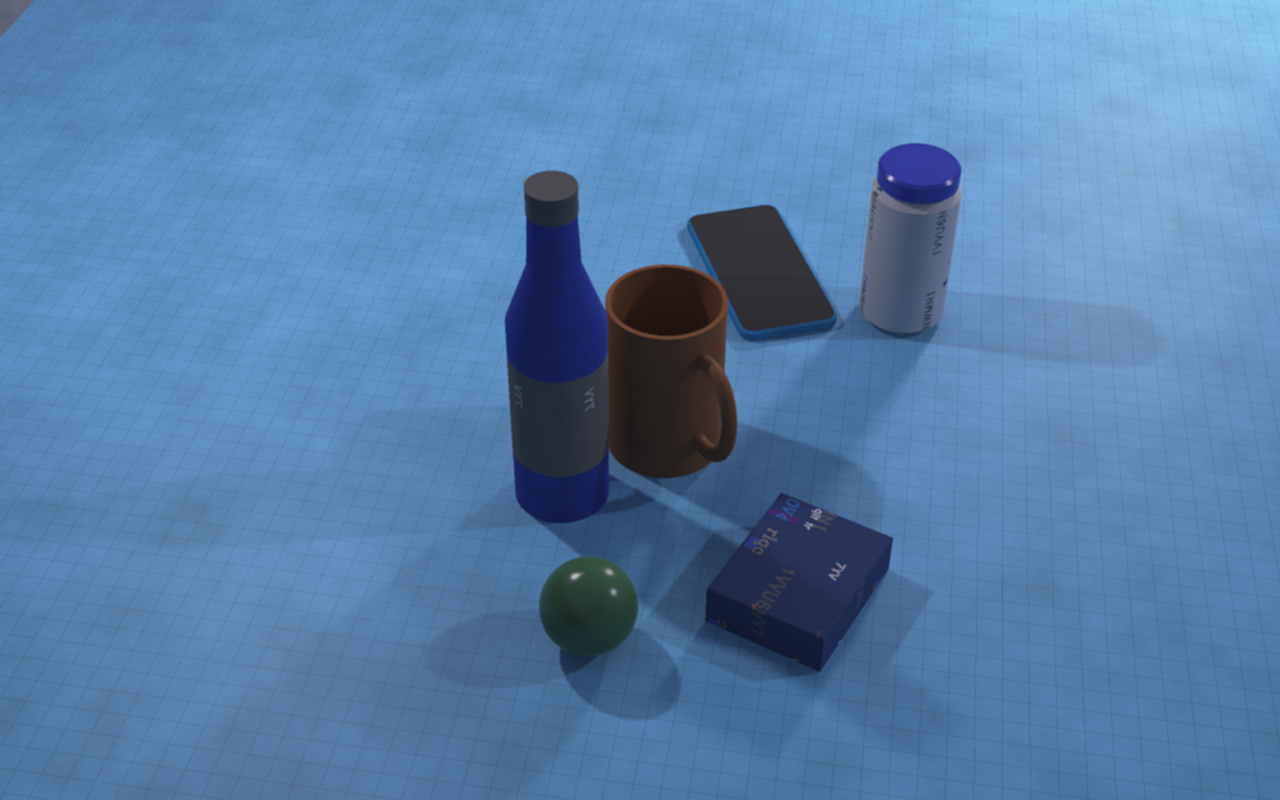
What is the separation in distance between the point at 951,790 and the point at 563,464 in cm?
29.6

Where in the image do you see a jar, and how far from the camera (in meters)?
(910, 237), 1.138 meters

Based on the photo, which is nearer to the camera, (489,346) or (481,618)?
(481,618)

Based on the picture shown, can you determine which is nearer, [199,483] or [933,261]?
[199,483]

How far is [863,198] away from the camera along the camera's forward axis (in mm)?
1327

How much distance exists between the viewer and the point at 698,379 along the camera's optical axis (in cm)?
104.0

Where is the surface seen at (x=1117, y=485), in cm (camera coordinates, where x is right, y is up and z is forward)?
(30.5, -5.5, 108.4)

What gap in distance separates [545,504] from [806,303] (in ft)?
0.907

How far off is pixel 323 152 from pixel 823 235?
412 mm

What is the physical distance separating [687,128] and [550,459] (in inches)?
18.59

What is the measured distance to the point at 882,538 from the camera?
100.8cm

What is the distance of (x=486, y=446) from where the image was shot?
1.110m

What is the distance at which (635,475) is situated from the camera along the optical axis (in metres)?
1.089

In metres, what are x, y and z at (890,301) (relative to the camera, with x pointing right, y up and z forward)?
(0.174, 0.068, 1.177)

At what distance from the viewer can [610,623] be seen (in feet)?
3.091

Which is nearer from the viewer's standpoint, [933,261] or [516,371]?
[516,371]

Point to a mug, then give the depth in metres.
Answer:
(668, 371), 1.029 metres

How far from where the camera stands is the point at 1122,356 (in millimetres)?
1182

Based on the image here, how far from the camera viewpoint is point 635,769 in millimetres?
916
